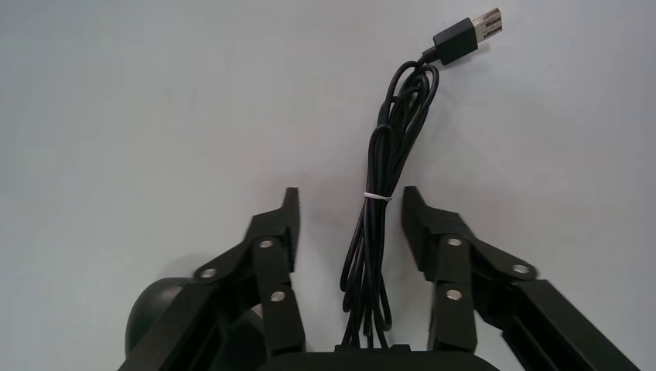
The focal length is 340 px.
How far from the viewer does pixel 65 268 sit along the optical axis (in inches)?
8.66

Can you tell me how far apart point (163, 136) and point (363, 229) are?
139 millimetres

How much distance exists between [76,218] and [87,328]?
71 mm

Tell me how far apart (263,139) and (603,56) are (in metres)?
0.181

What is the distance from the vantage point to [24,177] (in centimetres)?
22.9

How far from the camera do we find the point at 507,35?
17.4 centimetres

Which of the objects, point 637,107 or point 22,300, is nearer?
point 637,107

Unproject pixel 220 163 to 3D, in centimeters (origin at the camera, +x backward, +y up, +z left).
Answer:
(-20.2, 1.6, 6.5)

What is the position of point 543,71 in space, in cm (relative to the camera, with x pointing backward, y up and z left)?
(-17.1, 6.1, -11.0)

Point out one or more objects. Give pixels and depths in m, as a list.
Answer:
- USB plug [467,35]: 0.158 m
- coiled mouse lead [386,170]: 0.162 m

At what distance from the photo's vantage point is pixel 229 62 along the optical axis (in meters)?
0.204

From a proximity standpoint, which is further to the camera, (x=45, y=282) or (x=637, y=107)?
(x=45, y=282)

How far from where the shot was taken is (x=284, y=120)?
0.641 ft

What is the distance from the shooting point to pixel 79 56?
224 millimetres

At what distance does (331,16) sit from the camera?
0.193 meters

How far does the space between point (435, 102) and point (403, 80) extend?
0.021m

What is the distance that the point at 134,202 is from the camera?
212mm
